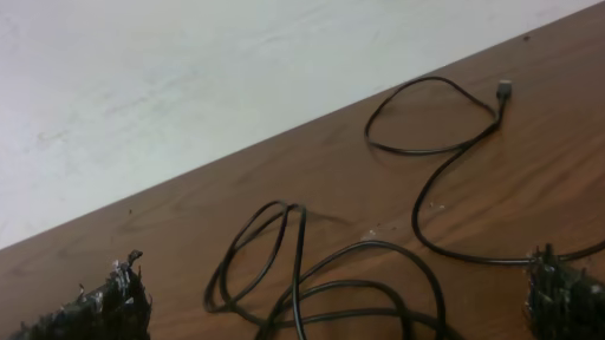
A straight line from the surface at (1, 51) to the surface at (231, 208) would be 39.7 centimetres long.
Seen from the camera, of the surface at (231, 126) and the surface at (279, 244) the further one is the surface at (231, 126).
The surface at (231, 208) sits 50.2 centimetres from the camera.
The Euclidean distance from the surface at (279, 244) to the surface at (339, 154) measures 15.8 centimetres.
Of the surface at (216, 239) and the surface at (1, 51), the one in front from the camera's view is the surface at (216, 239).
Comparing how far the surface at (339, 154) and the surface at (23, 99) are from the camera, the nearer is the surface at (339, 154).
